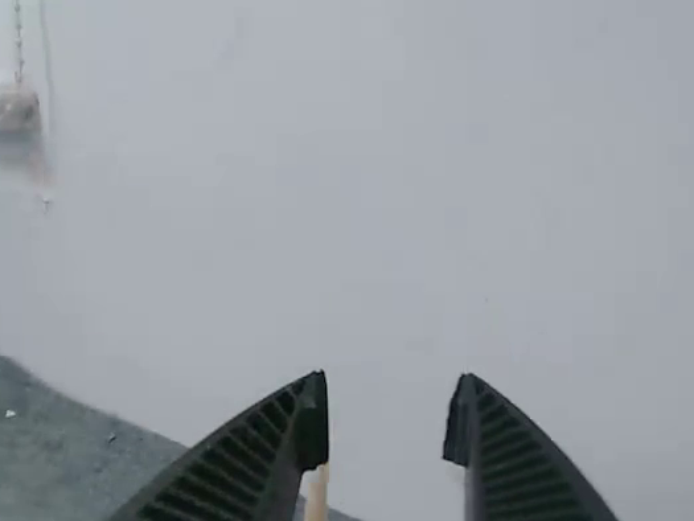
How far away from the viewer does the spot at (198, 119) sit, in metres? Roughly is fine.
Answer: 0.42 m
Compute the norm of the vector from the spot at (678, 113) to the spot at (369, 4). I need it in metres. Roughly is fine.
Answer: 0.17 m
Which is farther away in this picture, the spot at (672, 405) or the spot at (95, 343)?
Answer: The spot at (95, 343)
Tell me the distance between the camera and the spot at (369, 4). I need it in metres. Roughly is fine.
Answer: 0.34 m
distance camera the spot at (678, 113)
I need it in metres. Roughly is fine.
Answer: 0.28 m
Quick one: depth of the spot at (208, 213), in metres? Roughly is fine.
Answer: 0.43 m
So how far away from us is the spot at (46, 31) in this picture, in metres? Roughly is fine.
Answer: 0.47 m
